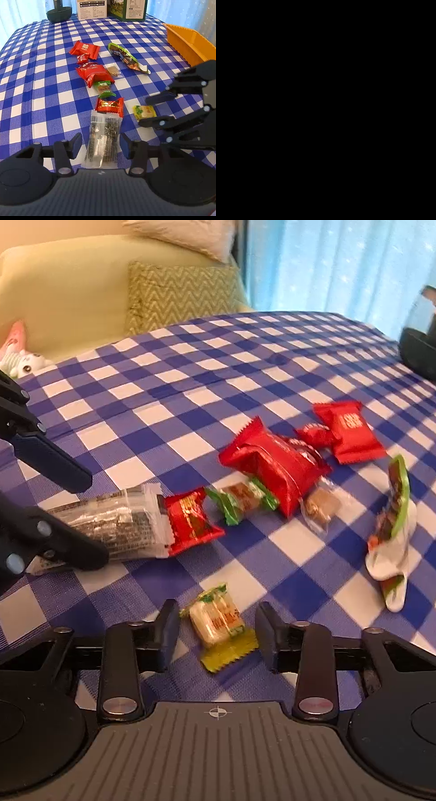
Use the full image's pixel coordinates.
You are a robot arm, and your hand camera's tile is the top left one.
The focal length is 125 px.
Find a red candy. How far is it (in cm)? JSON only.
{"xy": [110, 106], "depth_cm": 19.5}
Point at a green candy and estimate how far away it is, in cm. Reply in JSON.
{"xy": [104, 87], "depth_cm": 22.2}
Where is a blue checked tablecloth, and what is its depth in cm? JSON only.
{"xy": [41, 103], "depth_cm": 21.8}
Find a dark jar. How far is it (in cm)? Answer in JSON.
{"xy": [59, 14], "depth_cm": 42.2}
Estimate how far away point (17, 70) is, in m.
0.273
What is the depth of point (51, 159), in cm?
16.1
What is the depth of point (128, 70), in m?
0.267
